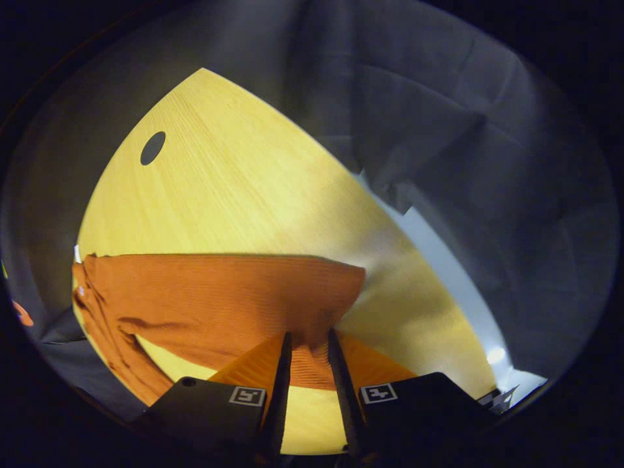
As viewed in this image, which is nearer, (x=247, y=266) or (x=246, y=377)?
(x=246, y=377)

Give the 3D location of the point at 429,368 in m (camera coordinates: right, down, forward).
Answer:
(0.100, 0.127, 0.119)

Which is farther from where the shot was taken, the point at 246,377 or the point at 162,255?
the point at 162,255

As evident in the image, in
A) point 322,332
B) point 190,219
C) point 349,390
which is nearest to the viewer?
point 349,390

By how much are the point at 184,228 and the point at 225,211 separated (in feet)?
0.17

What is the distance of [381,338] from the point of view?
0.13 m

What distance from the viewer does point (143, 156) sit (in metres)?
0.21

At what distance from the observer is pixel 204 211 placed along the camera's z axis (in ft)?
0.55

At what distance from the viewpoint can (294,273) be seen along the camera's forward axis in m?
0.14

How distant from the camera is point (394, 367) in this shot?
8.1 centimetres

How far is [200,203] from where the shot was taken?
0.17m

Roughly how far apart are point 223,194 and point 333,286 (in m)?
0.12

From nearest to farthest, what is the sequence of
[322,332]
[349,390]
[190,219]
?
[349,390] → [322,332] → [190,219]

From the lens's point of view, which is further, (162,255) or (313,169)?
(162,255)

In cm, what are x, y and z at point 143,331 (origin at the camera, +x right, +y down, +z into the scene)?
(-21.5, 14.0, 17.3)

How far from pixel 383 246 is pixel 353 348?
0.257 ft

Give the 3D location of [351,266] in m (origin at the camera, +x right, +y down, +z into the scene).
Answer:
(0.027, 0.025, 0.138)

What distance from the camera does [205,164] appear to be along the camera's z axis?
172 millimetres

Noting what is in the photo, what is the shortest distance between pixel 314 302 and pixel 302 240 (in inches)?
1.96

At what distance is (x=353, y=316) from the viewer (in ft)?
0.45

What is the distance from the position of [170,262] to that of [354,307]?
17.8 cm

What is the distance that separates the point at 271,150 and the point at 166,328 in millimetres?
230

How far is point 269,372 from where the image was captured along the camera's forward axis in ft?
0.27
